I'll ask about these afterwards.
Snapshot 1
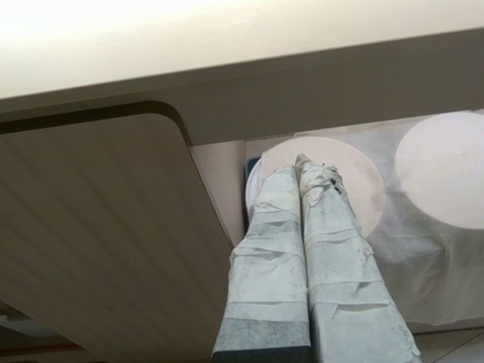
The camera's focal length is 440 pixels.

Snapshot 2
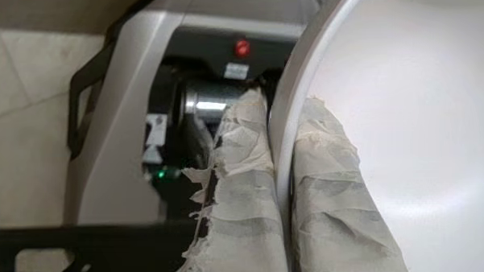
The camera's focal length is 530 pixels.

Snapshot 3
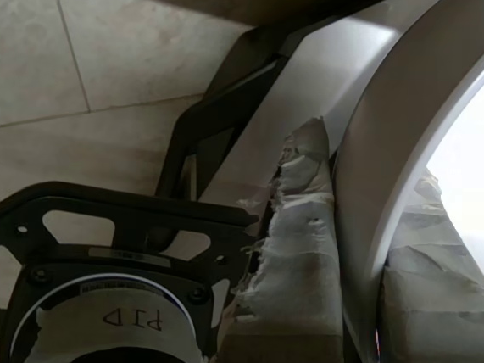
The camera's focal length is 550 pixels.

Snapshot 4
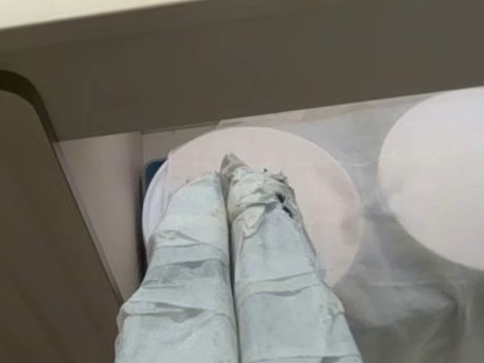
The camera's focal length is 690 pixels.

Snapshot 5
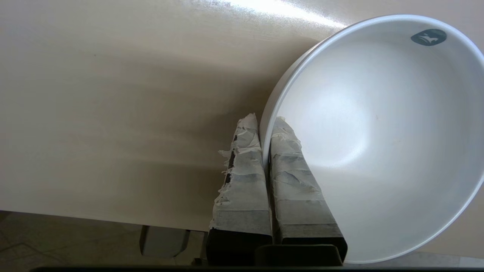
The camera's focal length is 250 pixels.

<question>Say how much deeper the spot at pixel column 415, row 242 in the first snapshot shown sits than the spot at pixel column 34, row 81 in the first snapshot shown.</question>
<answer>approximately 32.4 centimeters</answer>
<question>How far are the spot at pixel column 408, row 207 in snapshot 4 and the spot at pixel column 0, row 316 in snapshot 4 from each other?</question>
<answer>approximately 45.2 centimeters</answer>
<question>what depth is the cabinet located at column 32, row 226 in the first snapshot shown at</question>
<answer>approximately 55.3 centimeters</answer>
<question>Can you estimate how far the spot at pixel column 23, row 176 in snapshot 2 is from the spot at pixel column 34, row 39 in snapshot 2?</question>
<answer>approximately 31.4 centimeters</answer>
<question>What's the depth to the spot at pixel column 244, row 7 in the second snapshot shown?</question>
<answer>approximately 95.3 centimeters</answer>
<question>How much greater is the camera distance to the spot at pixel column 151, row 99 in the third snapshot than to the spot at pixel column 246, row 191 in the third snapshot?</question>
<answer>approximately 20.3 centimeters</answer>
